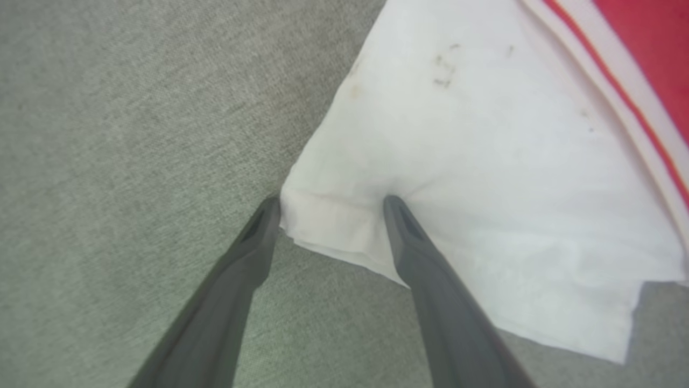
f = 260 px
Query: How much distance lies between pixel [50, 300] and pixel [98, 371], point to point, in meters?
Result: 0.032
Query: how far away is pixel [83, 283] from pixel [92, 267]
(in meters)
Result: 0.007
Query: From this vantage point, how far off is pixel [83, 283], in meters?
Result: 0.092
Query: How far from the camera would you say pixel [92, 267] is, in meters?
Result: 0.093
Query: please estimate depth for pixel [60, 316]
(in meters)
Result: 0.090
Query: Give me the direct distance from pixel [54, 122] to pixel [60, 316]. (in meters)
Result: 0.071
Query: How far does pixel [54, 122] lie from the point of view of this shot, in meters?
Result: 0.088
